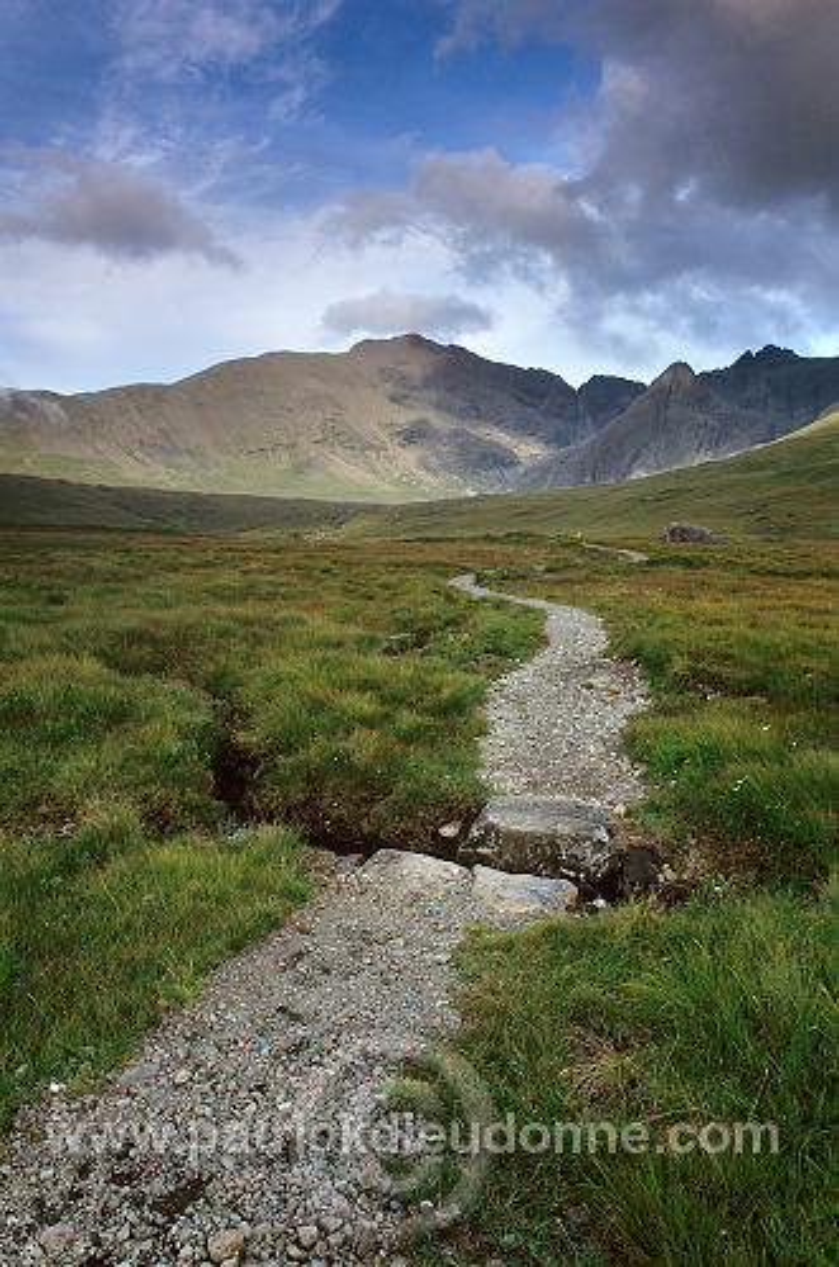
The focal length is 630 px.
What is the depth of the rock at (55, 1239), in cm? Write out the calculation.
Edges: (39, 1239), (73, 1239)
Physical span: about 19.2 cm
Span in pixels = 73 - 39 = 34 px
Depth = focal length * physical span / span in pixels = 630 * 19.2 / 34 = 355.8 cm
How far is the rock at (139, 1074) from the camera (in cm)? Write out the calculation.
Edges: (118, 1080), (159, 1067)
Physical span: about 33.5 cm
Span in pixels = sqrt((159 - 118)^2 + (1080 - 1067)^2) = 43 px
Depth = focal length * physical span / span in pixels = 630 * 33.5 / 43 = 490.8 cm
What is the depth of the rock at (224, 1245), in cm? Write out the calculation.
Edges: (207, 1247), (244, 1247)
Physical span: about 20.5 cm
Span in pixels = 244 - 207 = 37 px
Depth = focal length * physical span / span in pixels = 630 * 20.5 / 37 = 349.1 cm
